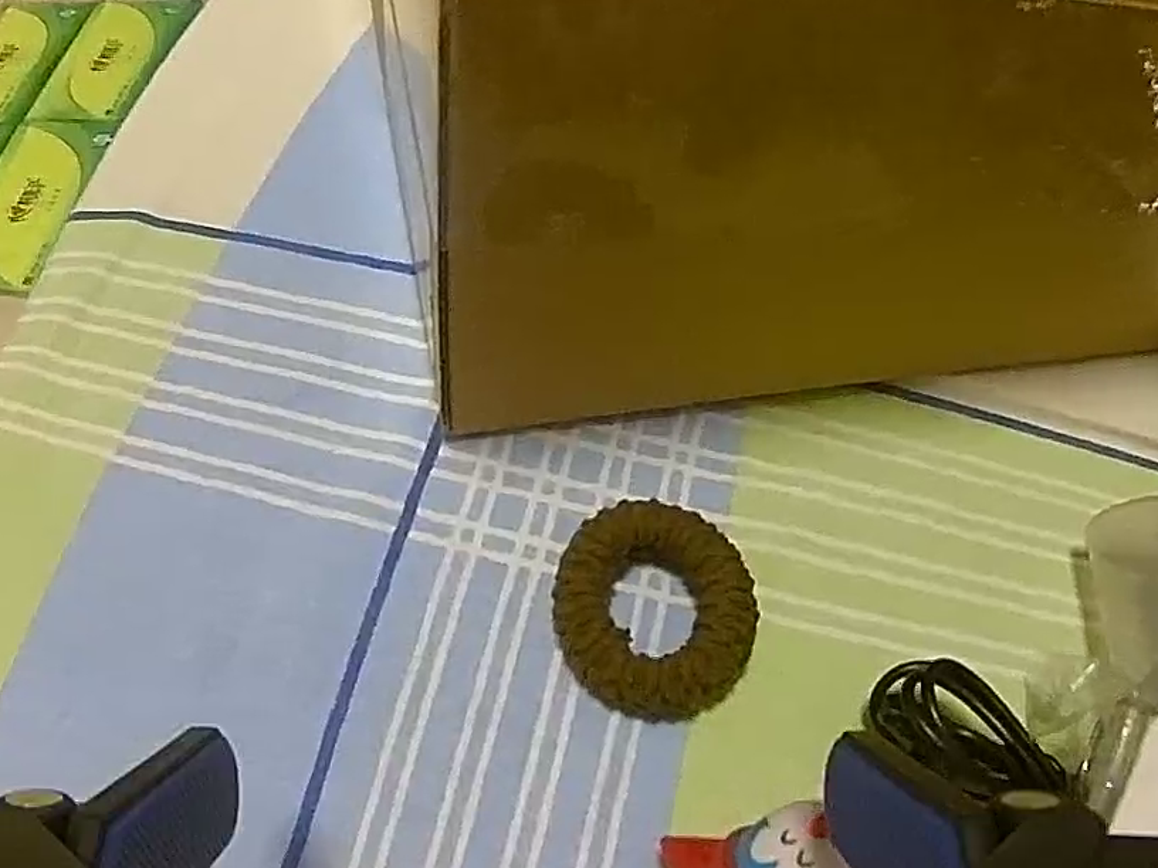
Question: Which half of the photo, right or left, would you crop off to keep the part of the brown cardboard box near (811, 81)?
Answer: left

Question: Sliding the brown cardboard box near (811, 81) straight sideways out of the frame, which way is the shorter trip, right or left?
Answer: right

